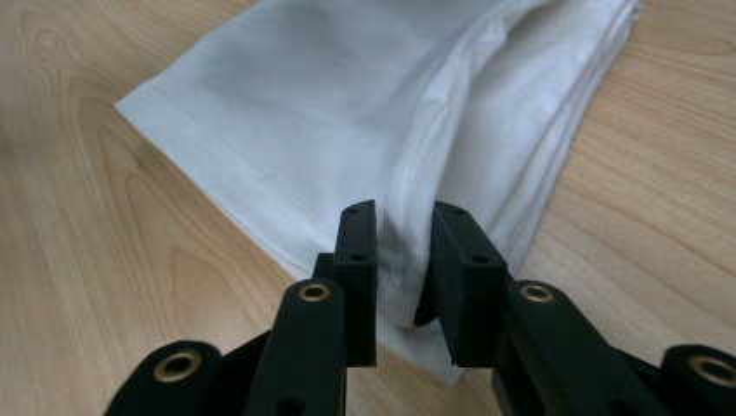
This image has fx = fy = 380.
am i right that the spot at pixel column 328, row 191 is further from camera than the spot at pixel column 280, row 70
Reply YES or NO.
NO

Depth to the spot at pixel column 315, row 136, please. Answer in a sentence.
The depth at the spot at pixel column 315, row 136 is 16.5 centimeters.

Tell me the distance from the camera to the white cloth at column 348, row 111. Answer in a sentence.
From where the picture was taken, the white cloth at column 348, row 111 is about 16.9 centimeters away.

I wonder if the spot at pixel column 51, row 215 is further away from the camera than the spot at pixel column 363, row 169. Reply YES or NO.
YES

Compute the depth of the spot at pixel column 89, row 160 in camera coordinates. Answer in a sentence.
The spot at pixel column 89, row 160 has a depth from the camera of 19.6 centimeters.

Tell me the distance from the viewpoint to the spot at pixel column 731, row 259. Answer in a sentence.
The estimated depth of the spot at pixel column 731, row 259 from the camera is 11.2 centimeters.

